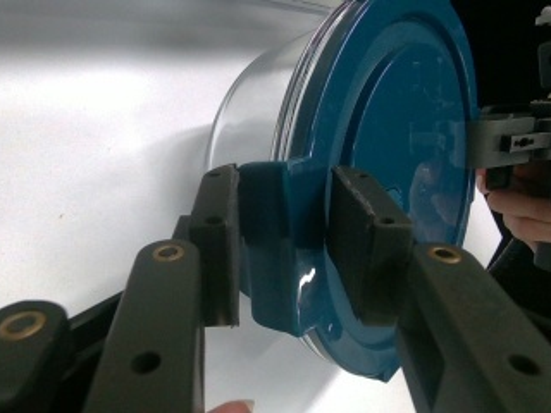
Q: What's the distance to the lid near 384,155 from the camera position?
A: 145 mm
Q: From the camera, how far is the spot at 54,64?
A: 142 mm
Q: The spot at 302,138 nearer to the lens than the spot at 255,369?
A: Yes
